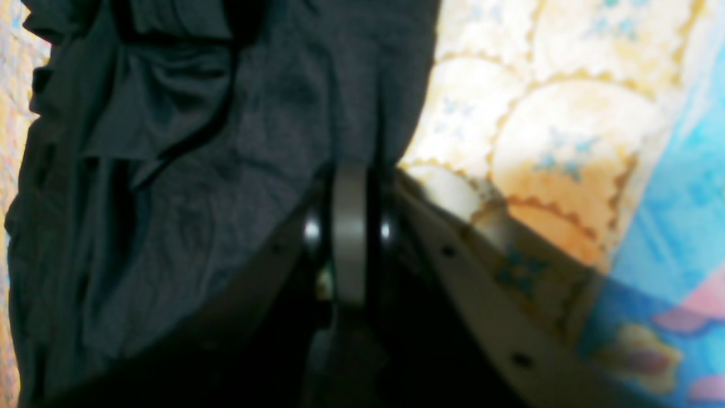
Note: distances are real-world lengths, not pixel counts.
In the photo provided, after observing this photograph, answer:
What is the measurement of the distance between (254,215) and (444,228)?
0.244 ft

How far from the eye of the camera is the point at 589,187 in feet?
0.262

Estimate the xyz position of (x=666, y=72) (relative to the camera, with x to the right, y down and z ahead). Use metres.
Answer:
(0.055, -0.024, 0.071)

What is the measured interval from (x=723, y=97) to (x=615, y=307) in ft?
0.138

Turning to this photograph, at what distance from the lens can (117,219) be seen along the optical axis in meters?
0.191

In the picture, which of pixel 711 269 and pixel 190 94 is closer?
pixel 711 269

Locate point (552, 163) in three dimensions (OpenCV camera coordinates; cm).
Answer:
(4.1, -0.9, 8.4)

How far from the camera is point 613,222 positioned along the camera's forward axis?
3.04 inches

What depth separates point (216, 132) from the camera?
0.477 ft

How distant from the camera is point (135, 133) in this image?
0.171 metres

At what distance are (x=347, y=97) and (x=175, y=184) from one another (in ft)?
0.319

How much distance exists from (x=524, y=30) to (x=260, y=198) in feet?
0.297

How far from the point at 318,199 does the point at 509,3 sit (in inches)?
2.46

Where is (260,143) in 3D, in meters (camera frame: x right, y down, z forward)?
(-0.034, -0.020, 0.130)

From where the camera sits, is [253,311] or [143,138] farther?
[143,138]

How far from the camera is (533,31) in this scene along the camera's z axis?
0.281 ft

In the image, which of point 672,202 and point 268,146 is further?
point 268,146

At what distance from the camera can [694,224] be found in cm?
6.9

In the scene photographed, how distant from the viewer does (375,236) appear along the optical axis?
0.318 ft

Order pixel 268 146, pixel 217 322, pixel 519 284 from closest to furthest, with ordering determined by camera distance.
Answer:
pixel 217 322
pixel 519 284
pixel 268 146

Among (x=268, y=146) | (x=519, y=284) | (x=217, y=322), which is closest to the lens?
(x=217, y=322)

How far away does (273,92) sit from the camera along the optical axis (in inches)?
4.93

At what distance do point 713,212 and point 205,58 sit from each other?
0.150 m
